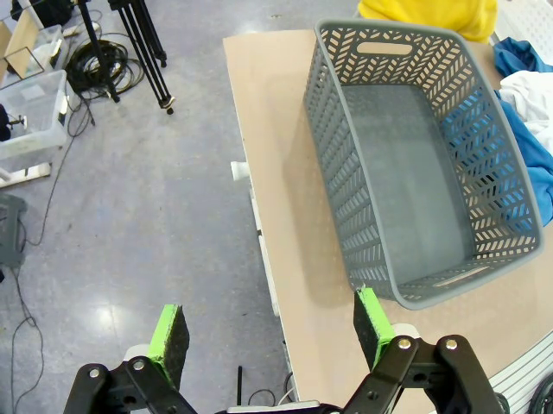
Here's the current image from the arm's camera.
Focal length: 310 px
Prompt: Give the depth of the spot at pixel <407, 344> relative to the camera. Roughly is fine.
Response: 90 mm

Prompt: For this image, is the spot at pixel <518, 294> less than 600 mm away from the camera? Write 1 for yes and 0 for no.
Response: 1

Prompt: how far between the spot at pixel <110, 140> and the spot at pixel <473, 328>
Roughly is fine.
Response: 1478 mm

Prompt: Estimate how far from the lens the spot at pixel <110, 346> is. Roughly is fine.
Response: 1070 mm

